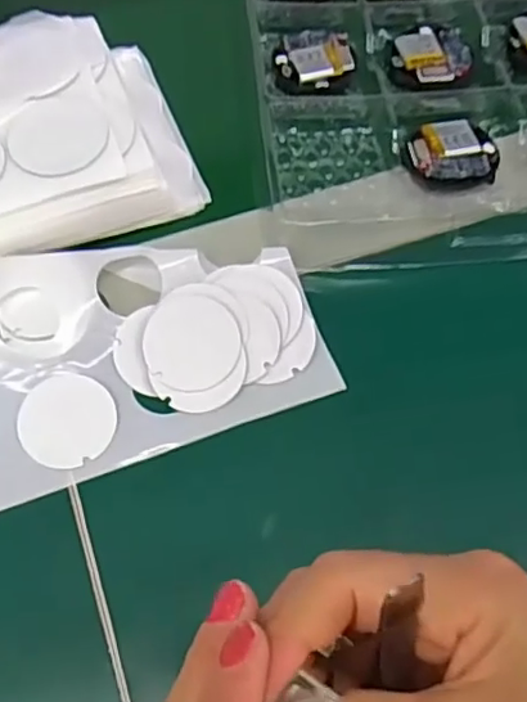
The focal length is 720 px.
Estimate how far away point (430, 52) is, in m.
0.367
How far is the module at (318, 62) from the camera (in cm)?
36.8
